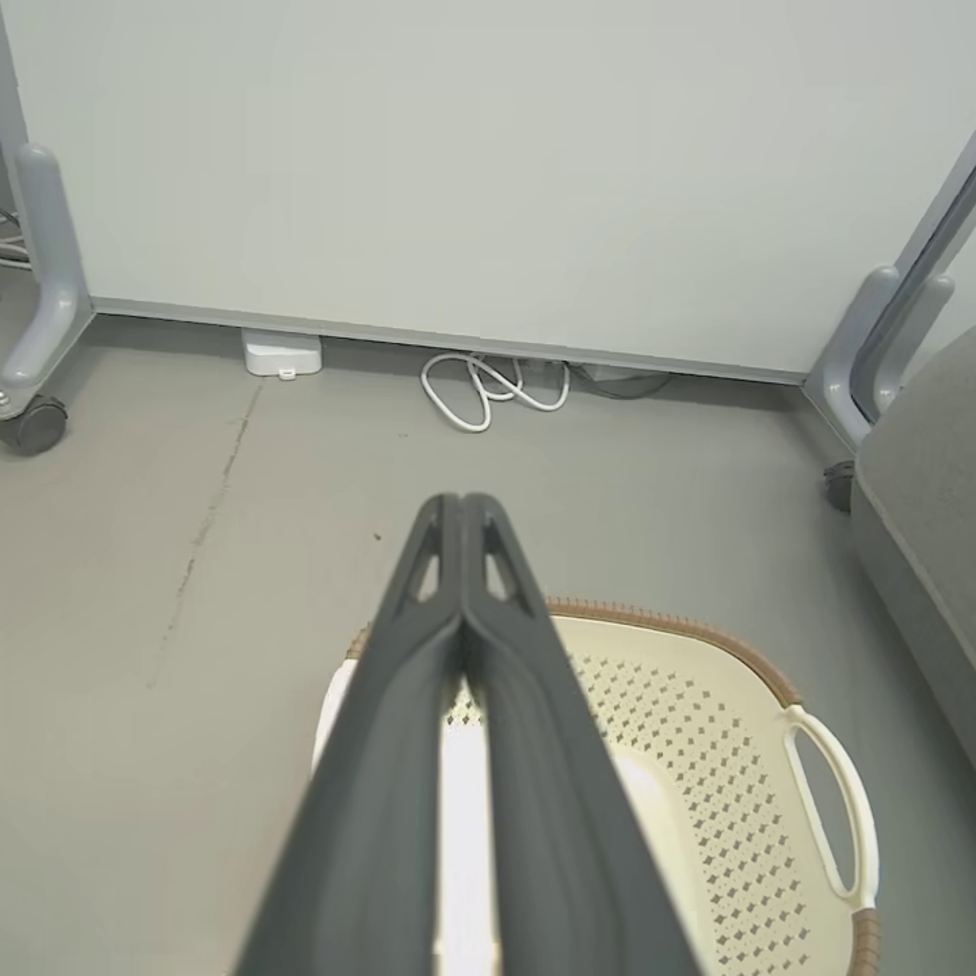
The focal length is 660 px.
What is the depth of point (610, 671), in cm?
47.4
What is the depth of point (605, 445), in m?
0.826
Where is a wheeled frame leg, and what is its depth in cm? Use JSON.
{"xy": [25, 415], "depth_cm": 63.9}
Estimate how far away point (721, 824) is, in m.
0.447
